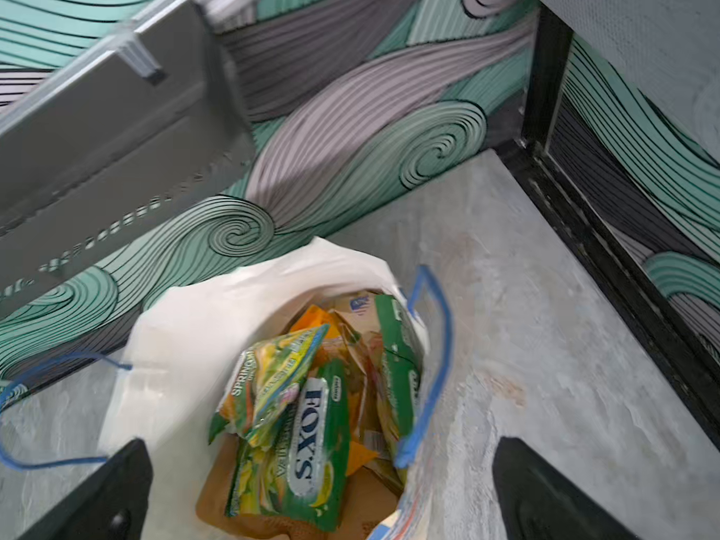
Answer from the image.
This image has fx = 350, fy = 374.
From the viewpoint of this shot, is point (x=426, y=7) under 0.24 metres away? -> no
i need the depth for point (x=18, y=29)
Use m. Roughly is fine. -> approximately 0.25 metres
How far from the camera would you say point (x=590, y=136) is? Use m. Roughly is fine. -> approximately 0.49 metres
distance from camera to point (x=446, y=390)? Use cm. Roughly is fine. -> approximately 48 centimetres
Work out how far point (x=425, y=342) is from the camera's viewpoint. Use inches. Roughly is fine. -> approximately 13 inches
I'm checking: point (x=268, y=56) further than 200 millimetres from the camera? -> yes
